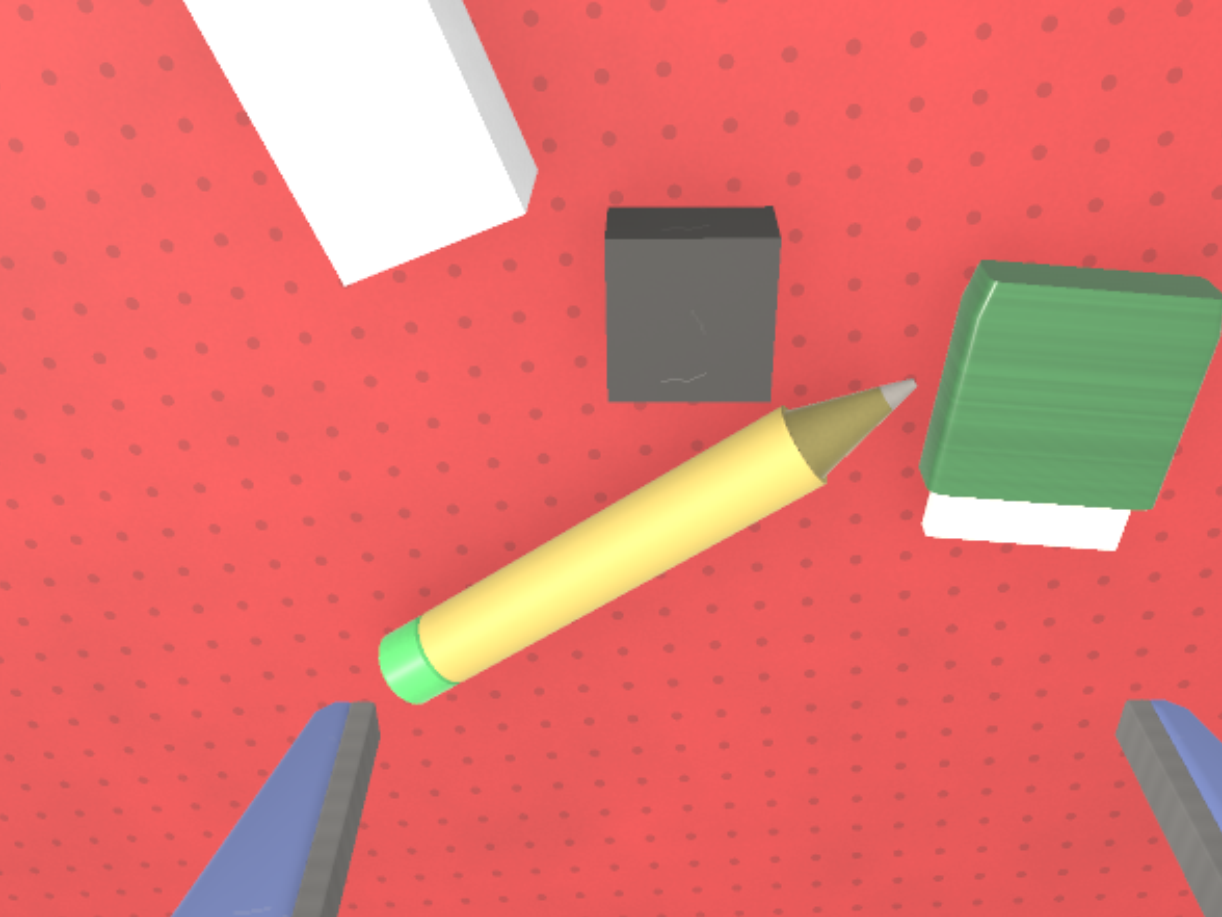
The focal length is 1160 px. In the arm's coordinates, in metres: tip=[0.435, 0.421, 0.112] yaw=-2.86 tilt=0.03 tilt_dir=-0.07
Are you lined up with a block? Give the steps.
Block: at (691, 304)
Where the gripper would land: (706, 296)
Error right in the image ≈ -0.002 m
Error up in the image ≈ -0.001 m
Image right, in the arm's axes = (cos(yaw), sin(yaw)) = (cos(-2.86), sin(-2.86)) = (-0.961, -0.278)
Image up, in the arm's axes = (-sin(yaw), cos(yaw)) = (0.278, -0.961)
Move = error right × image right + error up × image up = -0.002 × (-0.961, -0.278) + (-0.001) × (0.278, -0.961) = (0.002, 0.002) m
New position = tip + move = (0.435, 0.421) + (0.002, 0.002) = (0.437, 0.423) m
Distance to move = √(0.002² + 0.002²) = 0.003 m
Lined up (within 0.02 m)? 0.003 < 0.02, so yes
